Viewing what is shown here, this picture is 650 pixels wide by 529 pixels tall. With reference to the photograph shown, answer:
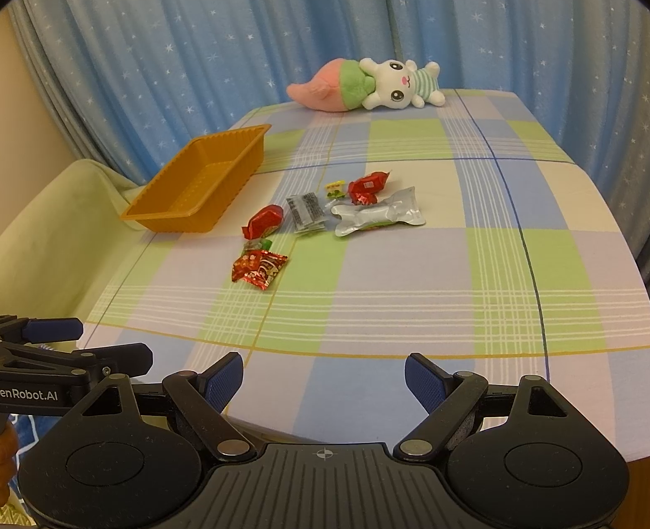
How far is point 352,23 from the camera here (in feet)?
2.155

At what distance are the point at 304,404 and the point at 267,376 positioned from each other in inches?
1.92

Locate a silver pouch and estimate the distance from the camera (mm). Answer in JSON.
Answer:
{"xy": [377, 212], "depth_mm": 379}

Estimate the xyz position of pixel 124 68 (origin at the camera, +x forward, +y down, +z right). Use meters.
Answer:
(0.866, -0.799, -0.795)

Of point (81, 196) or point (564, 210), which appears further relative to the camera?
point (81, 196)

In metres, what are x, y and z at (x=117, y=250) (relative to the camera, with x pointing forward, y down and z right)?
(1.191, -0.079, -0.944)

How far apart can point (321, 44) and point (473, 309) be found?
897 millimetres

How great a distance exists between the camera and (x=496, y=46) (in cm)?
59.9

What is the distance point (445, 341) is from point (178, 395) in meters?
0.248

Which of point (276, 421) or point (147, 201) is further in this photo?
point (147, 201)

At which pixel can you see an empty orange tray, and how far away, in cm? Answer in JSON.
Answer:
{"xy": [158, 190], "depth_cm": 54.8}

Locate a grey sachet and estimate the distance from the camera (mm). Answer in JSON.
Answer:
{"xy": [306, 210], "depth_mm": 416}

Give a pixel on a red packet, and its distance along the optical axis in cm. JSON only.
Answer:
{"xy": [264, 220], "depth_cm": 41.6}

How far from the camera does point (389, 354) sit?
0.896 ft

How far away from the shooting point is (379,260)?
0.354 metres

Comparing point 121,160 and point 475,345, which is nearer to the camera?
point 475,345

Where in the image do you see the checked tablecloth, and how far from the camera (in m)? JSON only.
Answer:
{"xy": [408, 286], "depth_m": 0.319}

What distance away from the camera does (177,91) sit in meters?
0.910

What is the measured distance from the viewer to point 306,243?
40.3 cm

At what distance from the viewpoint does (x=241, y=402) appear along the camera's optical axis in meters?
0.271

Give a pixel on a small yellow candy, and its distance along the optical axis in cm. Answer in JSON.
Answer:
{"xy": [335, 187], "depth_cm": 45.6}

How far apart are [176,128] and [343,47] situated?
29.30 inches

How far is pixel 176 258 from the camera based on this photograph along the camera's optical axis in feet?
1.487
